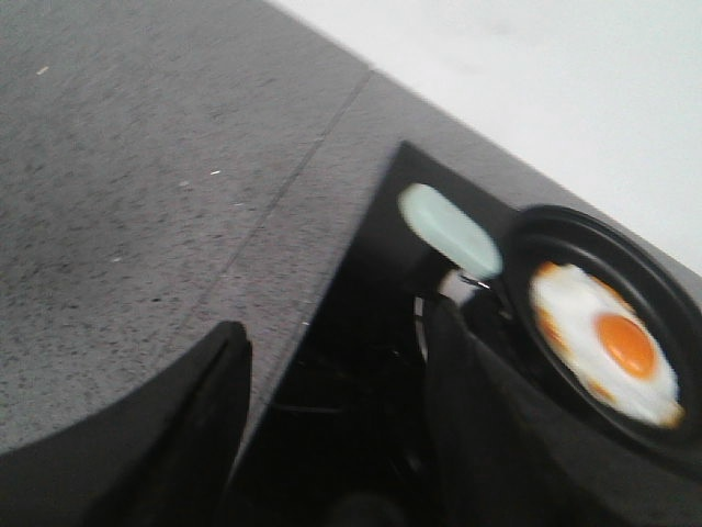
Q: If the fried egg at pixel <588, 324> were mistakenly moved to exactly where the pale green handle is, would it shift to the right or left?
A: left
Q: When the fried egg at pixel <588, 324> is pulled away from the pale green handle, which side of the fried egg at pixel <588, 324> goes first, right or left?
A: right
Q: Pulling a blind down over this picture from the top, which disappears first: the fried egg at pixel <588, 324> or the pale green handle?
A: the pale green handle
